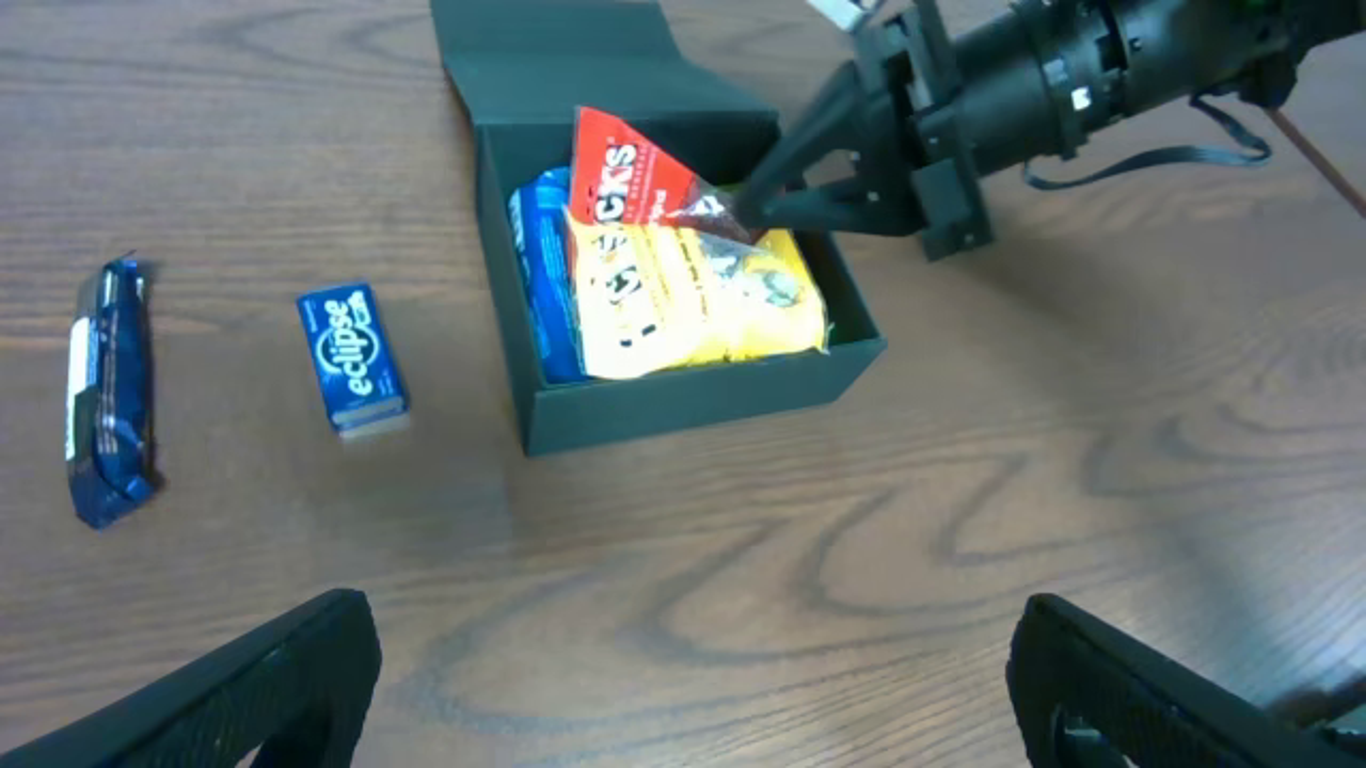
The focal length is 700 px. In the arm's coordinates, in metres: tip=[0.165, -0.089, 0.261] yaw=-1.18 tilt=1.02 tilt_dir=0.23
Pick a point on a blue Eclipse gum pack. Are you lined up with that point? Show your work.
Blue Eclipse gum pack: pixel (338, 310)
Where the gripper would land if it went straight down: (536, 747)
Offset right in the picture ≈ -0.135 m
Offset up in the picture ≈ 0.210 m
Picture right, in the arm's axes = (cos(yaw), sin(yaw)) = (cos(-1.18), sin(-1.18)) = (0.381, -0.925)
Picture up, in the arm's axes = (-sin(yaw), cos(yaw)) = (0.925, 0.381)
Move = offset right * picture right + offset up * picture up = -0.135 * (0.381, -0.925) + 0.210 * (0.925, 0.381) = (0.143, 0.205) m
Goal = tip + move = (0.165, -0.089) + (0.143, 0.205) = (0.308, 0.116) m
Length of the move = sqrt(0.143^2 + 0.205^2) = 0.250 m
Lined up (within 0.02 m)? 0.250 >= 0.02, so no
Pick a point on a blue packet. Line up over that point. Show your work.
Blue packet: pixel (112, 342)
Where the gripper would land if it went straight down: (536, 747)
Offset right in the picture ≈ -0.232 m
Offset up in the picture ≈ 0.172 m
Picture right, in the arm's axes = (cos(yaw), sin(yaw)) = (cos(-1.18), sin(-1.18)) = (0.381, -0.925)
Picture up, in the arm's axes = (-sin(yaw), cos(yaw)) = (0.925, 0.381)
Move = offset right * picture right + offset up * picture up = -0.232 * (0.381, -0.925) + 0.172 * (0.925, 0.381) = (0.071, 0.280) m
Goal = tip + move = (0.165, -0.089) + (0.071, 0.280) = (0.236, 0.191) m
Length of the move = sqrt(0.071^2 + 0.280^2) = 0.289 m
Lined up to begin with (within 0.02 m)? 0.289 >= 0.02, so no
